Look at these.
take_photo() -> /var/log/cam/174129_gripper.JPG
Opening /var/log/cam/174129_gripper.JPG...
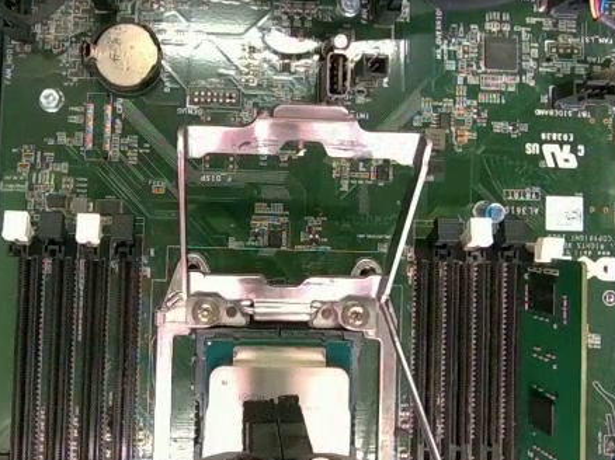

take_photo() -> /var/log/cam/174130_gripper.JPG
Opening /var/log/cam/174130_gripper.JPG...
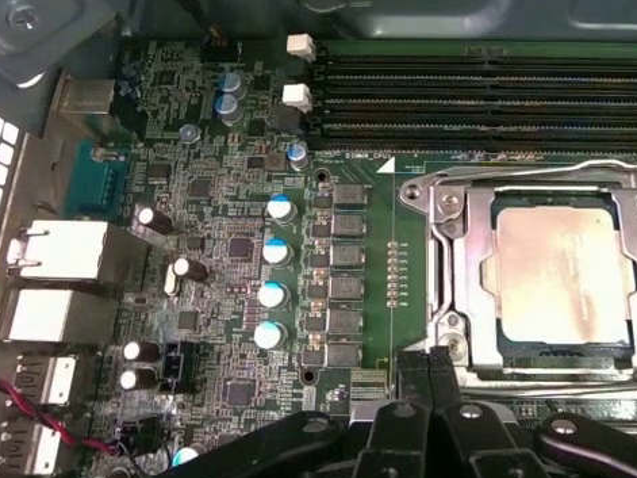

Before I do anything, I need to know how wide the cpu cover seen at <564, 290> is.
1.9 inches

